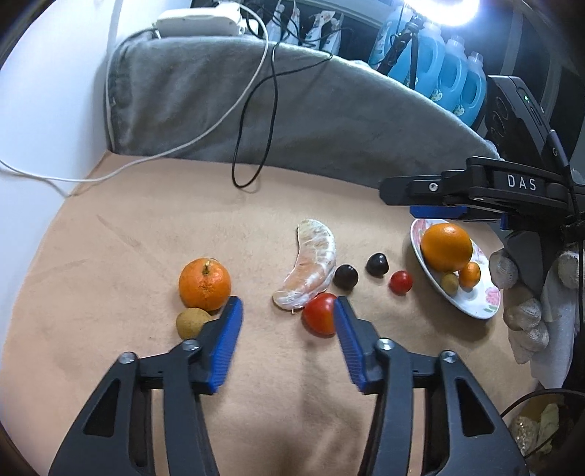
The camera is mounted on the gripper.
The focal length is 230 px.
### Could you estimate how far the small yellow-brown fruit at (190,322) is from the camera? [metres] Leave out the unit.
0.13

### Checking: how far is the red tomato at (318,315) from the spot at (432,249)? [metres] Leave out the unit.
0.18

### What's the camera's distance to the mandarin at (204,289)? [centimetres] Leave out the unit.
15

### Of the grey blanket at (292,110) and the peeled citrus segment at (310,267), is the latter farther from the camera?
No

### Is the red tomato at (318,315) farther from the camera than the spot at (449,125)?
No

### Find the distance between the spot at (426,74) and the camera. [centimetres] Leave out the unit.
39

